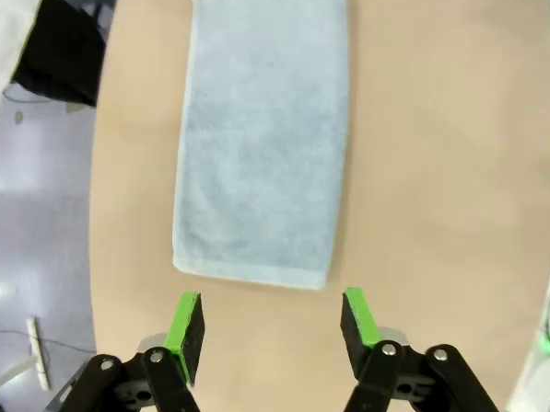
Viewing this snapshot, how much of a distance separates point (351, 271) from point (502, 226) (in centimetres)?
18.5

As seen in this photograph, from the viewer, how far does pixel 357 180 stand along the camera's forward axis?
13.28 inches

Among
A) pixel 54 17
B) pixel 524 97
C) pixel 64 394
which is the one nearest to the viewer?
pixel 524 97

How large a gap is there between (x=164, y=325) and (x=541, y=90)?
0.550m

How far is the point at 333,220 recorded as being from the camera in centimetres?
34.3

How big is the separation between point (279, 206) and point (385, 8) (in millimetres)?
254

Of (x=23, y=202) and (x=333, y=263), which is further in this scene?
(x=23, y=202)

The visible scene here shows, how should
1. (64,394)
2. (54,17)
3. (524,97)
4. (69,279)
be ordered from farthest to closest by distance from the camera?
(69,279) → (64,394) → (54,17) → (524,97)

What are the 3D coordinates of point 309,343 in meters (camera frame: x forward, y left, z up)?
(0.357, -0.039, -0.156)

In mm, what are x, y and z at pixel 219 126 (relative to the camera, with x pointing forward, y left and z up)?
(350, 59, 86)

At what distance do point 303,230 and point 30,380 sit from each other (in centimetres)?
228.8

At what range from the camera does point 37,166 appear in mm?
1404

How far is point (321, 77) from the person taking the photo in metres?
0.331

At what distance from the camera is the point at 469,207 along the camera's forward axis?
1.059 ft

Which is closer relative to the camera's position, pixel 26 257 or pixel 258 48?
pixel 258 48

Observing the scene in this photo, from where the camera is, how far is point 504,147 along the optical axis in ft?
1.020

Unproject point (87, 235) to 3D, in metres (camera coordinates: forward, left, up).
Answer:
(1.380, 0.866, -0.134)

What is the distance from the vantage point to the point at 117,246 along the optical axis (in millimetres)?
381

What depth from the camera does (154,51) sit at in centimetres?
35.6

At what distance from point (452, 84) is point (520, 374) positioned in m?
0.388

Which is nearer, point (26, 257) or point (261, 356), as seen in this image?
point (261, 356)

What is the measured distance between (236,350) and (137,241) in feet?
0.577

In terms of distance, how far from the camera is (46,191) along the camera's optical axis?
4.603 ft
